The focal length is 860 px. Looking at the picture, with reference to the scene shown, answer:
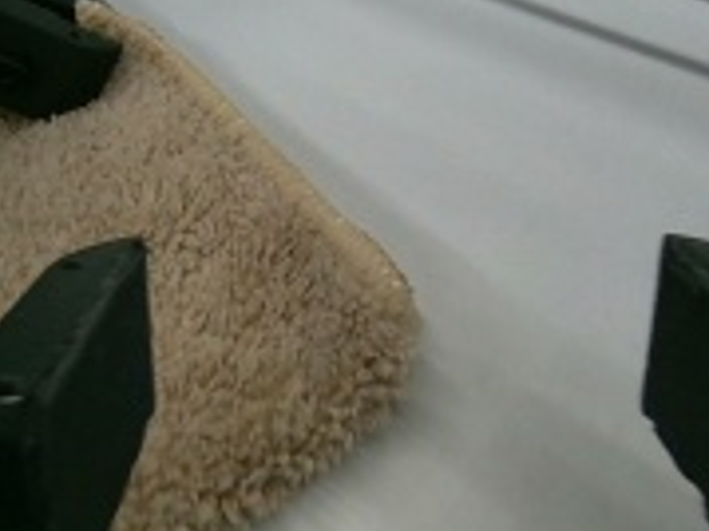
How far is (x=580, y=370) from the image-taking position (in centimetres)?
14.8

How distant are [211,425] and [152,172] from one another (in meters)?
0.059

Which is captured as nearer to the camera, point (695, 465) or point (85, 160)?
point (695, 465)

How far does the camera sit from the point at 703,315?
0.088 metres

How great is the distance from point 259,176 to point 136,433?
0.088 meters

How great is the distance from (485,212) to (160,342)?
67 mm

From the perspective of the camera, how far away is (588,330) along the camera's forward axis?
0.151 metres

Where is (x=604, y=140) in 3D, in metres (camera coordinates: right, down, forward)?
(0.049, -0.025, 0.172)

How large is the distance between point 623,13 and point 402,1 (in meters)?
0.051

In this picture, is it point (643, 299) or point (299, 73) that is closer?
point (643, 299)

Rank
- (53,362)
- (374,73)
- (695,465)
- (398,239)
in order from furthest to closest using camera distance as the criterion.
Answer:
1. (374,73)
2. (398,239)
3. (695,465)
4. (53,362)

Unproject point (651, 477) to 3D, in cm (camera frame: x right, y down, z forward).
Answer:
(4.6, 3.3, 13.6)

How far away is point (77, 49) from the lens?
185mm

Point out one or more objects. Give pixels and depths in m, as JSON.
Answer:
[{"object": "towel", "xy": [211, 275], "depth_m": 0.160}]

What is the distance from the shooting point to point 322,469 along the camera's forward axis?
146 mm

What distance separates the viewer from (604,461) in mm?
139

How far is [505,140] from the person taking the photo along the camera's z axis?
17.7 centimetres

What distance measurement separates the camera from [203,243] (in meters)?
0.164
